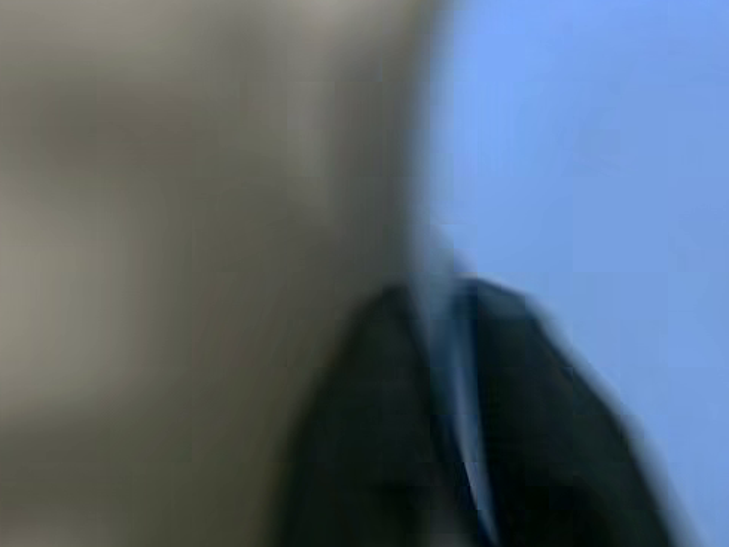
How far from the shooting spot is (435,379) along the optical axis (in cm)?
8.1

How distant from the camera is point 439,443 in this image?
0.231ft

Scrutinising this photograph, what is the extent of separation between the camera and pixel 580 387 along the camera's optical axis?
0.072 meters

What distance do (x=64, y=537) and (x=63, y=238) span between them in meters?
0.040

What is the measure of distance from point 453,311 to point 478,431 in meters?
0.020

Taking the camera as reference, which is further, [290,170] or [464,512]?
[290,170]

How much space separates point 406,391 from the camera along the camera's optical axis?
0.226 ft

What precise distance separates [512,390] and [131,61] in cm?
7.7

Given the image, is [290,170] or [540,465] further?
[290,170]

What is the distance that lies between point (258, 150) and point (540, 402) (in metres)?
0.061

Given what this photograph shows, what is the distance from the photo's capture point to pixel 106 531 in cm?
7.9

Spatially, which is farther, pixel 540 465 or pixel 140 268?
pixel 140 268

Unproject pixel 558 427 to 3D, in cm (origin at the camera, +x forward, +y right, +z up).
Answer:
(6.6, 2.2, -1.7)

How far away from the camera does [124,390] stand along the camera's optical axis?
8.4cm

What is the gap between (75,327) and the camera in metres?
0.084

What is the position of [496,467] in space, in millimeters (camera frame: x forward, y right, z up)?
(68, 15, -22)

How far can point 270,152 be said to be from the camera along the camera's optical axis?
100mm

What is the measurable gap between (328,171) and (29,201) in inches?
1.79

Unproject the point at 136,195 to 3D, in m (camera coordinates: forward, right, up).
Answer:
(0.091, -0.035, 0.012)

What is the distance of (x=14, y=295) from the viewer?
3.24 inches
